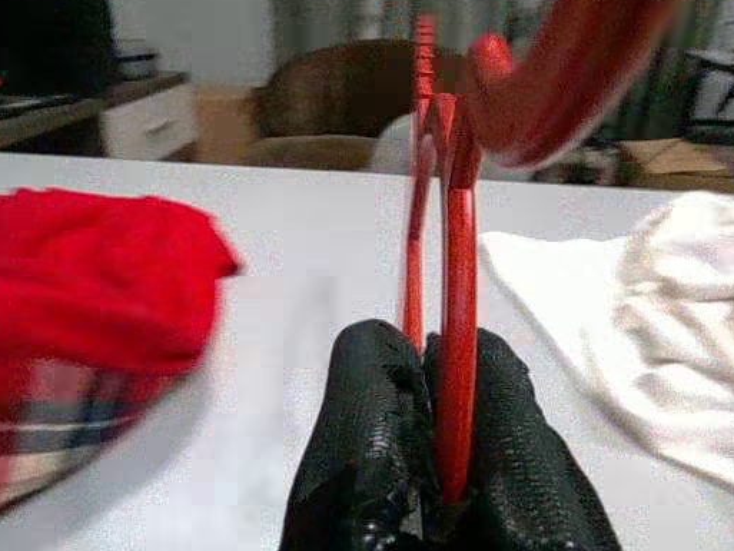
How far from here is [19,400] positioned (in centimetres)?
21.7

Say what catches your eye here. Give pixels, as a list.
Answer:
- red hanger (460,244)

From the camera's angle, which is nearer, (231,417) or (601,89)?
(601,89)

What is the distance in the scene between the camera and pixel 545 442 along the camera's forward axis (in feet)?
0.216

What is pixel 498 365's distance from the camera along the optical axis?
7.9cm

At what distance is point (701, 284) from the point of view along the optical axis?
337 mm

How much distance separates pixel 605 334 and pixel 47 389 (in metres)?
0.292

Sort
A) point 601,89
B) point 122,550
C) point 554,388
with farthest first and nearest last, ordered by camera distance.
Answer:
point 554,388
point 122,550
point 601,89

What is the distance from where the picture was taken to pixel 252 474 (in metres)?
0.259

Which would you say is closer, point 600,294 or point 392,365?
point 392,365

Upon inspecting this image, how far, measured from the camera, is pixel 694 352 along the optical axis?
0.304 m

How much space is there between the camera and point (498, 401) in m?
0.071

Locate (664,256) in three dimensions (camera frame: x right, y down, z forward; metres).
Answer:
(0.197, -0.012, 0.385)

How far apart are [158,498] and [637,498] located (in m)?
0.205

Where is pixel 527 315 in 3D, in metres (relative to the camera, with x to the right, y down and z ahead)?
(0.106, 0.027, 0.386)

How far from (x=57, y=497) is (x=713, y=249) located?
1.266ft

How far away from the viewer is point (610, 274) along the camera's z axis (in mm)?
428
